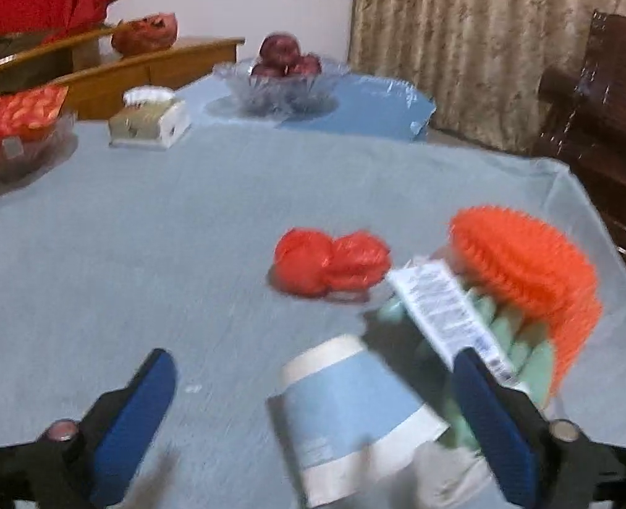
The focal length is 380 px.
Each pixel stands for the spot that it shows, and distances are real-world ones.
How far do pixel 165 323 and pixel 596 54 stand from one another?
1.963 m

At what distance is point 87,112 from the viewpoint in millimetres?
1031

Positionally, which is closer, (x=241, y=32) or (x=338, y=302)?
(x=338, y=302)

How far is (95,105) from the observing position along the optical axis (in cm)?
104.3

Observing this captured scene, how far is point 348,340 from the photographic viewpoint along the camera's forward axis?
19.9 centimetres

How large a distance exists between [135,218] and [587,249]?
19.34 inches

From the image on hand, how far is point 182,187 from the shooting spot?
1.434 feet

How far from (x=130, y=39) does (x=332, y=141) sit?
109.4 cm

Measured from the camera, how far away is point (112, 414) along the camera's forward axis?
0.249 ft

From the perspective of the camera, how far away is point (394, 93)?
0.863m

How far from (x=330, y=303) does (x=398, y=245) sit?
10.1 centimetres

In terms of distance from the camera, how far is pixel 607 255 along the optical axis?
1.005 feet

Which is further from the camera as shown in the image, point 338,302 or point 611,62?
point 611,62

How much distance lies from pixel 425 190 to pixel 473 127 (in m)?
1.988

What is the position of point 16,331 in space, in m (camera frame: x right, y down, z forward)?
(-0.251, 0.065, 0.245)

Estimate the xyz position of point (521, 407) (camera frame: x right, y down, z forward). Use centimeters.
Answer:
(5.0, 3.7, 7.7)

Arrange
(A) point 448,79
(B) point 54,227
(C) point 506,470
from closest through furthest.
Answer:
(C) point 506,470 < (B) point 54,227 < (A) point 448,79

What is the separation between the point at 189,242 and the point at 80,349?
14.8 cm

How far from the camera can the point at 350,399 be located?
175 mm

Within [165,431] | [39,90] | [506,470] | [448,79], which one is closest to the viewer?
[506,470]

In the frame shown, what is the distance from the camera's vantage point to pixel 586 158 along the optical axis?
1.037m

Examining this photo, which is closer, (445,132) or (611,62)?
(611,62)

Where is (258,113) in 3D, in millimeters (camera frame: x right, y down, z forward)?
(-101, -262, 669)
